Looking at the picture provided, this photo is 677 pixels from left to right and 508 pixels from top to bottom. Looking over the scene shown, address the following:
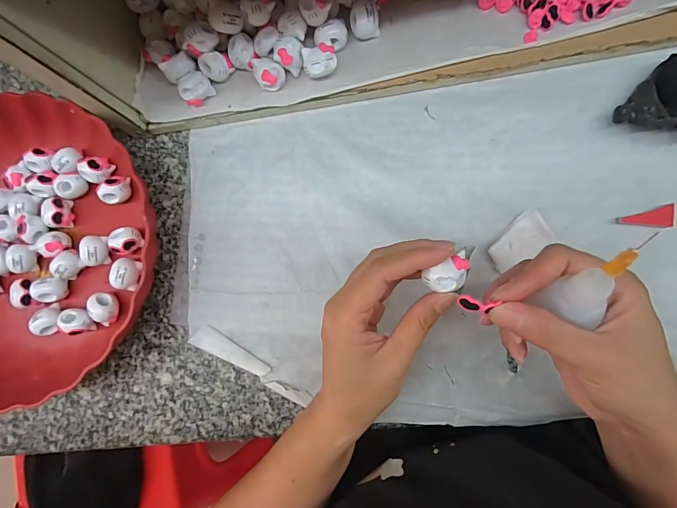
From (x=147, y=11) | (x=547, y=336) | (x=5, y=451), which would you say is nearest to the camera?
(x=547, y=336)

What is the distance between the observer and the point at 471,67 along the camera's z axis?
27.0 cm

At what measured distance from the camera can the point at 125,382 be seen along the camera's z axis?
1.019 feet

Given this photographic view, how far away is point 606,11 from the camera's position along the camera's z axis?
0.257 m

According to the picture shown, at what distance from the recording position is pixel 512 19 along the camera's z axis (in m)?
0.271

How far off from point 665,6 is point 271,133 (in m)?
0.295

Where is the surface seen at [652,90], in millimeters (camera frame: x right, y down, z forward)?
(216, -113, 253)

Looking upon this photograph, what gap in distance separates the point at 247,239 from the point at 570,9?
0.963 feet

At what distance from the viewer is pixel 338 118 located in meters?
0.301

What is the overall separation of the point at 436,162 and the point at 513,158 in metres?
0.056

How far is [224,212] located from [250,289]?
69 millimetres

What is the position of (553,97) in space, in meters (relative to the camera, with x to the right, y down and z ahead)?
(0.163, -0.118, 0.277)

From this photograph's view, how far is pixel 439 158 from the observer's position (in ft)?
0.930

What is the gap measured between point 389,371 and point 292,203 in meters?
0.156

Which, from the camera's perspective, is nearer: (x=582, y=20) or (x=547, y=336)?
(x=547, y=336)

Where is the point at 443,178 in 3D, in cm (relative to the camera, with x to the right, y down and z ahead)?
(8.1, -5.8, 28.1)

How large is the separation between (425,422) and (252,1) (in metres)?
0.328

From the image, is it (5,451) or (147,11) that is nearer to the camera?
(147,11)

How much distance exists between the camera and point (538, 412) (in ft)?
0.864

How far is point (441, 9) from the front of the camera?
27.9 cm

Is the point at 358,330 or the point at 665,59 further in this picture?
the point at 665,59

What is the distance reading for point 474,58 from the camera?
266 millimetres

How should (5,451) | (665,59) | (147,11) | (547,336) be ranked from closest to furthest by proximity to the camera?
(547,336) < (665,59) < (147,11) < (5,451)
